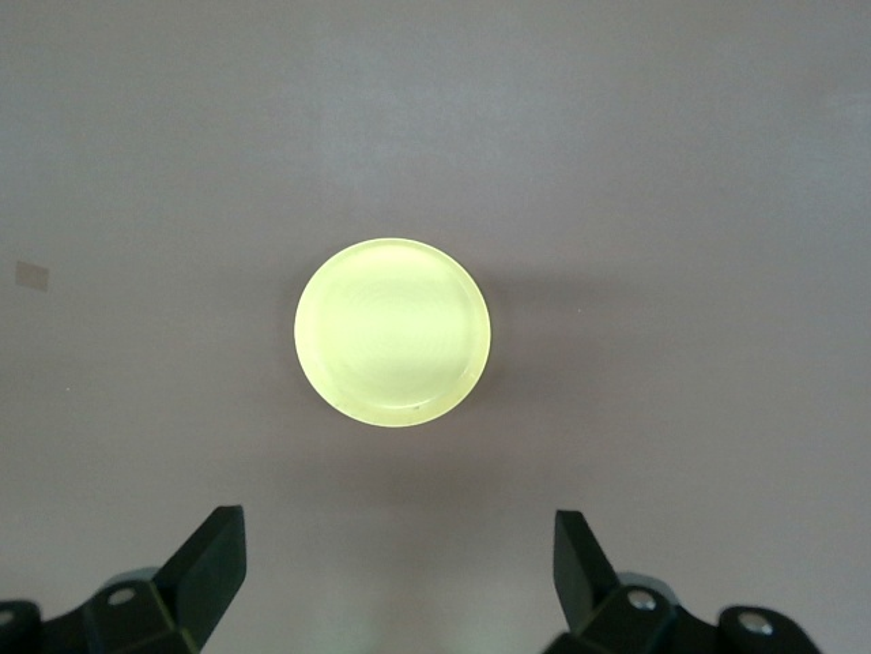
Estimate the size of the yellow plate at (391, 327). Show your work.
Actual span ≈ 18.6 cm
Edge pixels: (294, 332), (489, 332)
Span in pixels = 489 - 294 = 195 px
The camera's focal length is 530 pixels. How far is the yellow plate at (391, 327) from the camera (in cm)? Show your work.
Distance from the camera = focal length · actual span / span in pixels = 530 · 18.6 / 195 = 50.6 cm
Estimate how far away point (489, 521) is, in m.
0.570
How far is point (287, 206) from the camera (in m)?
0.486
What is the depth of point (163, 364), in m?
0.524
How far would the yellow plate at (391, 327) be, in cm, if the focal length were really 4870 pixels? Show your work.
Distance from the camera = focal length · actual span / span in pixels = 4870 · 18.6 / 195 = 464.5 cm
